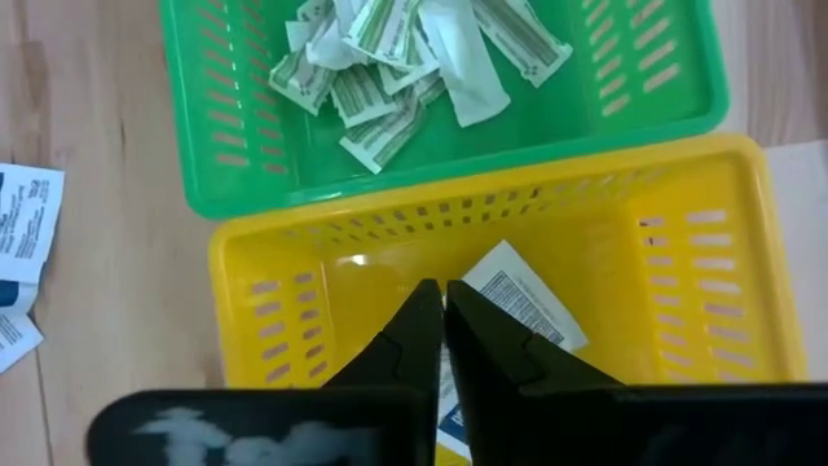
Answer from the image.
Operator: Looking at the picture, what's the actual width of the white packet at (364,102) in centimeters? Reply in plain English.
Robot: About 1.9 cm.
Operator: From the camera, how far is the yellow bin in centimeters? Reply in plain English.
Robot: Roughly 15.7 cm from the viewpoint.
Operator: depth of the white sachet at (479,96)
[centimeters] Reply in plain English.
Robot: Looks like 16.5 cm.
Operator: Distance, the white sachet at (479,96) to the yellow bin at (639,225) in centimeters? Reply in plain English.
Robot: Somewhere around 7.8 cm.
